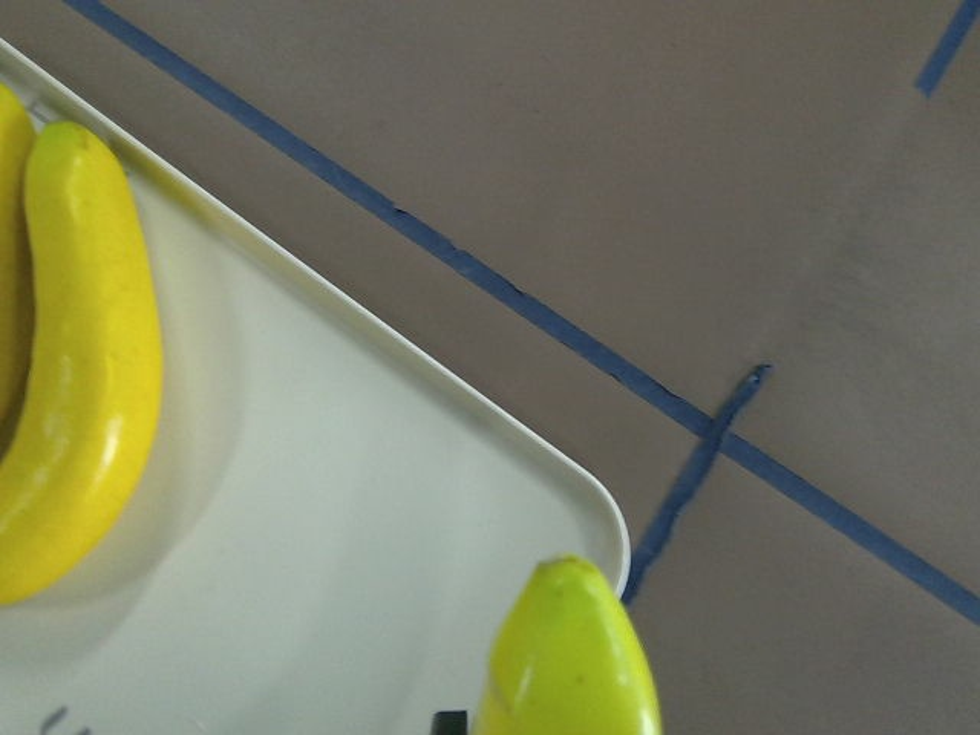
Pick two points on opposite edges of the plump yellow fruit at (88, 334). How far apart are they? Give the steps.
Physical size ≈ 16.8 cm
Edges: (68, 569), (105, 145)
Apparent size = √((105 - 68)² + (569 - 145)²) = 426 px
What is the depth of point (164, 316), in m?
0.298
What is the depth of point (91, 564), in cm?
27.2
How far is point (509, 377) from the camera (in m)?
0.300
